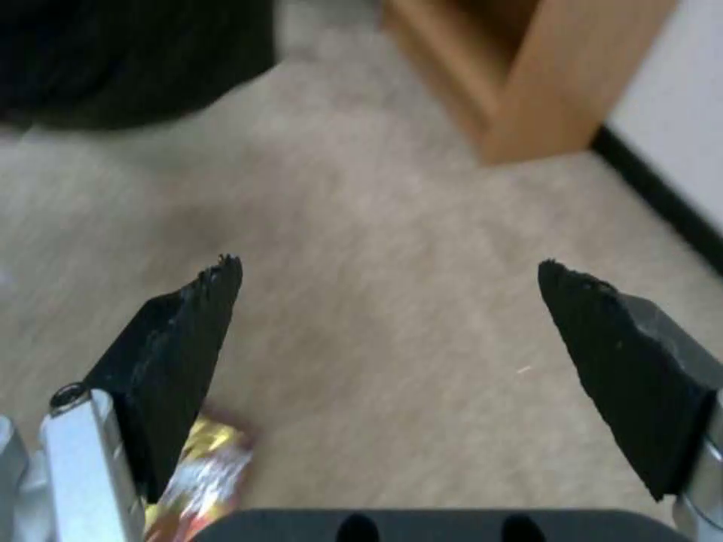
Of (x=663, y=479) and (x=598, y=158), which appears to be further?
(x=598, y=158)

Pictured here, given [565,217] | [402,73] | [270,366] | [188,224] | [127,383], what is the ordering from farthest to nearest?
[402,73] > [565,217] > [188,224] > [270,366] > [127,383]

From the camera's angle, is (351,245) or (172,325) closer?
(172,325)

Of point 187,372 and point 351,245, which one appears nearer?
point 187,372

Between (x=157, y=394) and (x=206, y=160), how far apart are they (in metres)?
0.456

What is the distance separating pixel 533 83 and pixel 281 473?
22.05 inches

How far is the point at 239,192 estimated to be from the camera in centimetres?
46.6

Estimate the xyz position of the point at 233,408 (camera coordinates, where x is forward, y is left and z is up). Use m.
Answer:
(0.328, 0.116, -0.091)

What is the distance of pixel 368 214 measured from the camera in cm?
50.2

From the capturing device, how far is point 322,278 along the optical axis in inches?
16.82

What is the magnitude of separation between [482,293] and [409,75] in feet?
1.380

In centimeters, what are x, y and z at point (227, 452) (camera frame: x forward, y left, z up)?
(28.1, 10.4, -10.3)

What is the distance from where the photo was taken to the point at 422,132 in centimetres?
64.5

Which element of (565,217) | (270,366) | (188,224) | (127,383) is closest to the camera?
(127,383)

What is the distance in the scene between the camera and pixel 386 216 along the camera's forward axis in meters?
0.509

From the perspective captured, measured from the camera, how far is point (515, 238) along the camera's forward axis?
1.809 ft

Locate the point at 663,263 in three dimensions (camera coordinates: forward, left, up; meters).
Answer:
(0.611, -0.503, 0.011)

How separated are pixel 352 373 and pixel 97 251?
0.279 m

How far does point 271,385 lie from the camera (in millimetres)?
347

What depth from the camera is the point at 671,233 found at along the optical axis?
661 millimetres

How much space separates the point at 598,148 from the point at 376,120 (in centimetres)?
47.3

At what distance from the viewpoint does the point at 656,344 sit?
0.079m

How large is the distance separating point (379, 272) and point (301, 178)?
0.504 ft
